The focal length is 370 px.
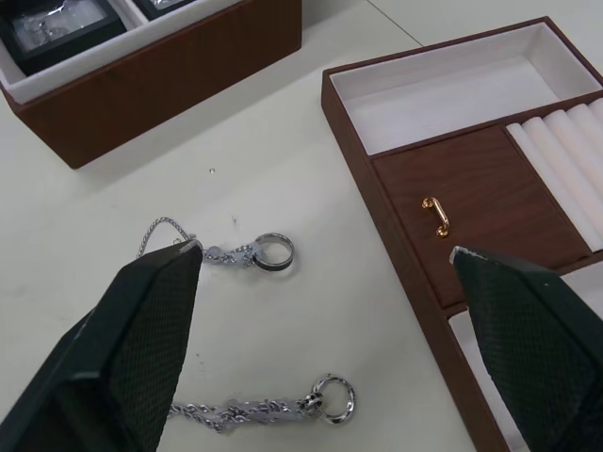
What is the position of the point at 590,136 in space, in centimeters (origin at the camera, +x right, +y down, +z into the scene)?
(15.5, -4.8, 19.4)

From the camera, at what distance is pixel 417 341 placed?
6.97 inches

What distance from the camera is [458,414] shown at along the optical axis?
16.4 centimetres

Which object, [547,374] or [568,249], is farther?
[568,249]

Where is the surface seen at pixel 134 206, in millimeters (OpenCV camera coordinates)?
(-93, -11, 206)

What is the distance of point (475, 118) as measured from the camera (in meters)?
0.21

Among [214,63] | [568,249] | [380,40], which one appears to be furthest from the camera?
[380,40]

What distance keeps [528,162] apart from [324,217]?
0.11 meters

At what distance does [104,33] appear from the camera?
0.23m

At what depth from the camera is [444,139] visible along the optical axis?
0.19m

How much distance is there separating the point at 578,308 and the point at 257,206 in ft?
0.52

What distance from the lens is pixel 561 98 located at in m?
0.22

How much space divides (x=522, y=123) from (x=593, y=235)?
69 millimetres

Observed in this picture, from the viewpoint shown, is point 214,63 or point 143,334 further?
point 214,63

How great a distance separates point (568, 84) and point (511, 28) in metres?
0.05

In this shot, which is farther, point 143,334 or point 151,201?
point 151,201

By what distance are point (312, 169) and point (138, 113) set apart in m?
0.11

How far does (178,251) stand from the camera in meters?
0.09

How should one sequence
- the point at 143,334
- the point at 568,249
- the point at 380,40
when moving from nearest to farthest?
the point at 143,334
the point at 568,249
the point at 380,40

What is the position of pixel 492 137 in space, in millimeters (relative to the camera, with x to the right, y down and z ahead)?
(100, -46, 190)

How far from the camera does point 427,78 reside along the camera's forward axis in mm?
225

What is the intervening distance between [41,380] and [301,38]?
9.71 inches

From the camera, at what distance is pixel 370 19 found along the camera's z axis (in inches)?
10.58
